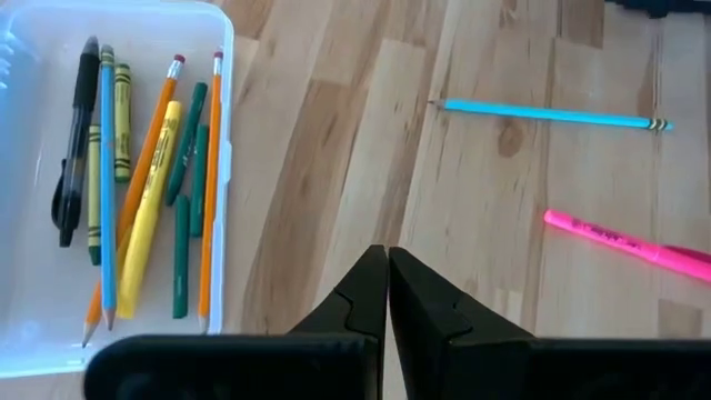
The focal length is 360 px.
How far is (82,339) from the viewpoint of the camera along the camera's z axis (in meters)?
0.204

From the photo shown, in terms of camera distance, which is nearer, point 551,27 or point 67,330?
point 67,330

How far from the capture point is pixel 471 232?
0.243m

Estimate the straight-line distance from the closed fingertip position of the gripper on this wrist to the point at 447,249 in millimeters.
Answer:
139

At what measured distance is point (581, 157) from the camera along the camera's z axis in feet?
0.868

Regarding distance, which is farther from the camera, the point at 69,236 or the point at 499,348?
the point at 69,236

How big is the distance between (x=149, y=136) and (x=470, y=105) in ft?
0.729

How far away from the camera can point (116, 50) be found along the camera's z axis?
252 millimetres

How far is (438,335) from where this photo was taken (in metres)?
0.060

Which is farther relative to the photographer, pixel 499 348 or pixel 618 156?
pixel 618 156

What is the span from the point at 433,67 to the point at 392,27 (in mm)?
47

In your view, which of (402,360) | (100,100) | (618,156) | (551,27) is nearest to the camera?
(402,360)

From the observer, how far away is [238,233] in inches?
9.05

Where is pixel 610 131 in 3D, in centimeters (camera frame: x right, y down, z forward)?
(19.3, -5.5, 27.2)

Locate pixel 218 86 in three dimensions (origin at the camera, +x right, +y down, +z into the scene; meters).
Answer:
(-0.095, -0.080, 0.243)

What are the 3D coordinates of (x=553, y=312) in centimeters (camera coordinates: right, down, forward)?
(12.8, 7.1, 23.3)

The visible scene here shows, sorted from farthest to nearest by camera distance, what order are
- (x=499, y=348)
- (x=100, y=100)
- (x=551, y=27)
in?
1. (x=551, y=27)
2. (x=100, y=100)
3. (x=499, y=348)

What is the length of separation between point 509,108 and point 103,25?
0.295 m

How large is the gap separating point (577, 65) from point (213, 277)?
0.314 meters

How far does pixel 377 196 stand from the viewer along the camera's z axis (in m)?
0.244

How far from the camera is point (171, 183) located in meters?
0.225

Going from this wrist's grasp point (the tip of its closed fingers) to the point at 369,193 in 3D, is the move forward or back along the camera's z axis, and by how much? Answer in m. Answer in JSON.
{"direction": "forward", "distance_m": 0.135}

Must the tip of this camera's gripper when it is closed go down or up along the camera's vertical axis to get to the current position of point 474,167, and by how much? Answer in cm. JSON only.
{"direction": "up", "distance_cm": 4.5}

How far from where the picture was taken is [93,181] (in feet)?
0.717

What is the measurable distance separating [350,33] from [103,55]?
17.4cm

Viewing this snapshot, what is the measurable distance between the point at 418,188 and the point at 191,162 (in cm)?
15.2

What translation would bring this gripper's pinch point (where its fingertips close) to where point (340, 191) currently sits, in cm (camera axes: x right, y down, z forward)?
(-2.2, -2.7, 13.4)
